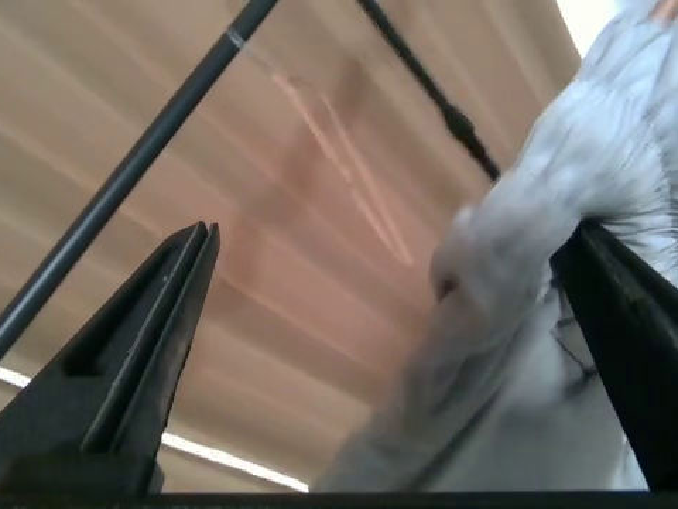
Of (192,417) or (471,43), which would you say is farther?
(471,43)

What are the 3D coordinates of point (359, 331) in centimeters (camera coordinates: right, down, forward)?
(4.0, 15.3, 92.0)

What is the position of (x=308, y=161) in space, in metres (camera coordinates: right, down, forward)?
(-0.054, -0.164, 0.813)

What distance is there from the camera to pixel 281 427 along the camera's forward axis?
0.862 meters

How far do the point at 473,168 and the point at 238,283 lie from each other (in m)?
0.600

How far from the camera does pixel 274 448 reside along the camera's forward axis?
2.814 feet

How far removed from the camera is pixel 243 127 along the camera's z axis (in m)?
0.738

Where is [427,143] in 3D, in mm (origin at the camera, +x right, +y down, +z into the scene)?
(184, -233, 956)

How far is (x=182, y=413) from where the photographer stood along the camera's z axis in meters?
0.744

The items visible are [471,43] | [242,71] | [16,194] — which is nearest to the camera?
[16,194]

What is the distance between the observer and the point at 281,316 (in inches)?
32.29

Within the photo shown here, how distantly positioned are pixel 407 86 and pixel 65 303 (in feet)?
2.299

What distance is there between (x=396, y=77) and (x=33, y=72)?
594 mm

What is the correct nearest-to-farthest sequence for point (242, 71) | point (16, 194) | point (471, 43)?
point (16, 194)
point (242, 71)
point (471, 43)

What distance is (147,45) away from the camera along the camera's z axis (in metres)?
0.628

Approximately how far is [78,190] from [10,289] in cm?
15.0

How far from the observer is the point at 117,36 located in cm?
60.6

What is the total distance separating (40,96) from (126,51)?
0.403 feet

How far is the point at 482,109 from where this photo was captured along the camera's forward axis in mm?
1034

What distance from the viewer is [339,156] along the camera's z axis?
84.7 centimetres

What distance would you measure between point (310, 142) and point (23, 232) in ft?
1.473

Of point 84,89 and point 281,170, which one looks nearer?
point 84,89

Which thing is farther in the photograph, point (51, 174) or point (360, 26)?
point (360, 26)
